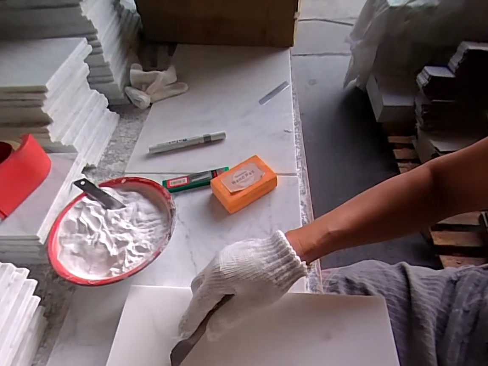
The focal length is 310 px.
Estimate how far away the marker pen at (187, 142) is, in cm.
57.7
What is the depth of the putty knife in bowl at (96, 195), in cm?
46.3
